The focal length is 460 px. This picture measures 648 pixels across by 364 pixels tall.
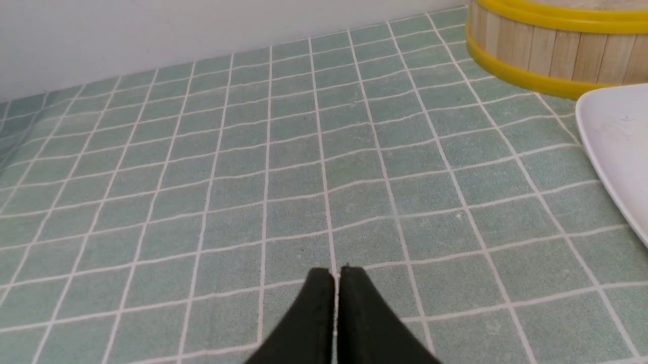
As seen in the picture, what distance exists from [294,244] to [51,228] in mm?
209

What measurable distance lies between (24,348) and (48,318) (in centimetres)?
2.2

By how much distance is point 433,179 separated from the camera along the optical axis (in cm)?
33.9

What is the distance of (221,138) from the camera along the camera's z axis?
0.432 m

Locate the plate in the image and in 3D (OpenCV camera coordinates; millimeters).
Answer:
(618, 152), at (202, -24, 316)

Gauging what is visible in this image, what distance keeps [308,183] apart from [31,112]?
38.6cm

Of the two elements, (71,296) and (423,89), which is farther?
(423,89)

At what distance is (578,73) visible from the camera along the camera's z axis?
0.365 metres

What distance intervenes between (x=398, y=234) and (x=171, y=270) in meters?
0.157

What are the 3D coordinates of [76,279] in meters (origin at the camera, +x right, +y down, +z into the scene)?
(-0.176, 0.065, 0.326)

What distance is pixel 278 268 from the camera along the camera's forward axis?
0.302 m

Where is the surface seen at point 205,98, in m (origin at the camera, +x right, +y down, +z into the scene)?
(-0.130, -0.097, 0.497)

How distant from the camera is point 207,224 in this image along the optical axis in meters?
0.345

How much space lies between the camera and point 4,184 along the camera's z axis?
432 mm

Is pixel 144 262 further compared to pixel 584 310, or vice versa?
pixel 144 262

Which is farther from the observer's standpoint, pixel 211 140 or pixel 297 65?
pixel 297 65

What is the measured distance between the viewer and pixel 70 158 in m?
0.449

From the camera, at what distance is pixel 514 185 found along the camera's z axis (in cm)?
32.0
